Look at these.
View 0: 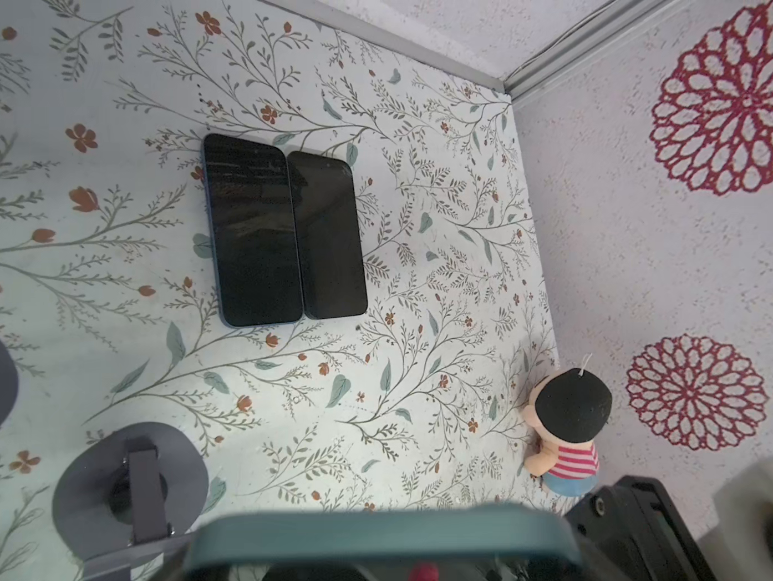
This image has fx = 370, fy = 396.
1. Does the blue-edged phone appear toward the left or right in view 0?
left
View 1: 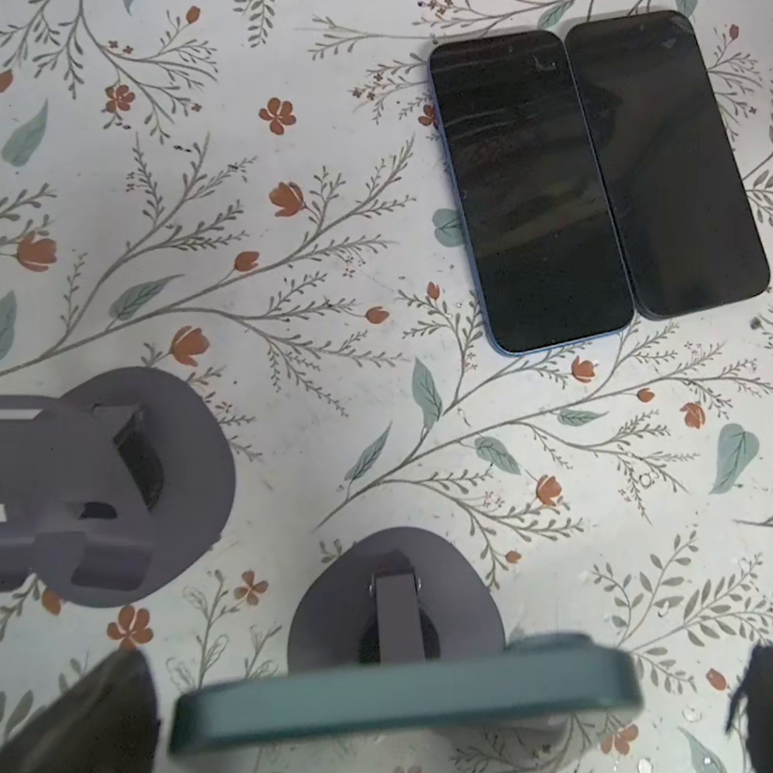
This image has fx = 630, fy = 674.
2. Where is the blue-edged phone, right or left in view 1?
right
